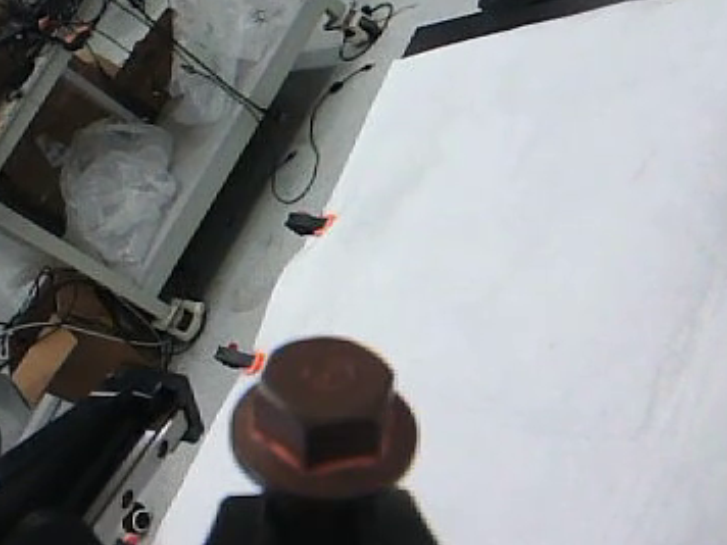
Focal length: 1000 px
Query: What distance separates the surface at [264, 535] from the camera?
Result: From the viewpoint of this photo, the surface at [264, 535] is 10.2 cm away.
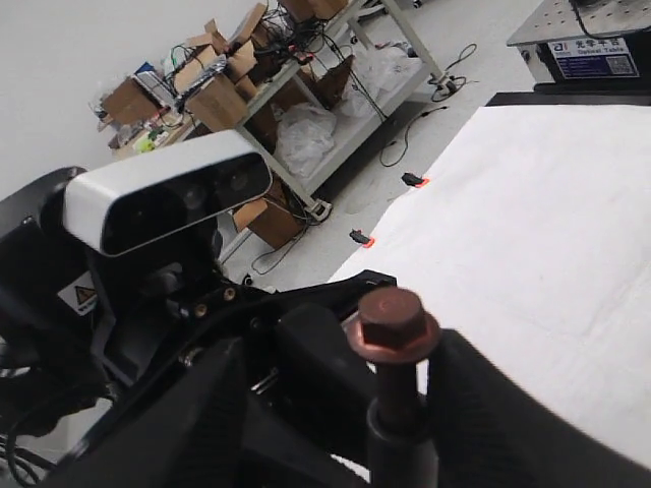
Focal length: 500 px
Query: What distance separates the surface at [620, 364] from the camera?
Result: From the viewpoint of this photo, the surface at [620, 364] is 38.8 cm away.
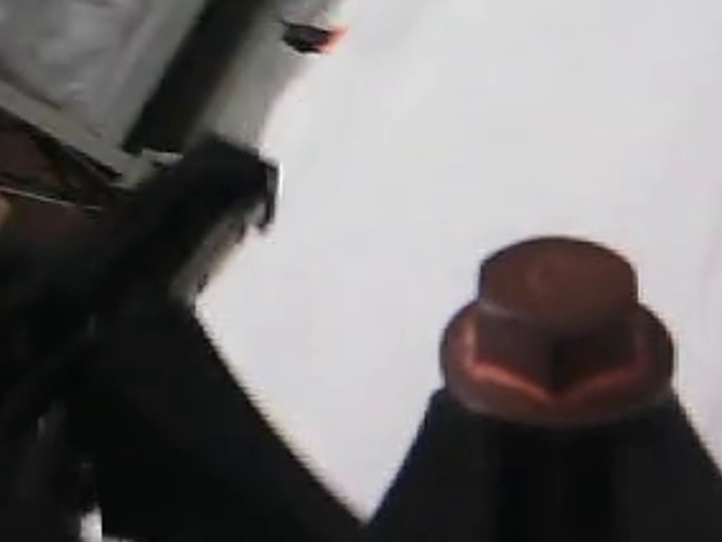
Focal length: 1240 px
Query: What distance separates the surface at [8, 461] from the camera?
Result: From the viewpoint of this photo, the surface at [8, 461] is 20.3 cm away.
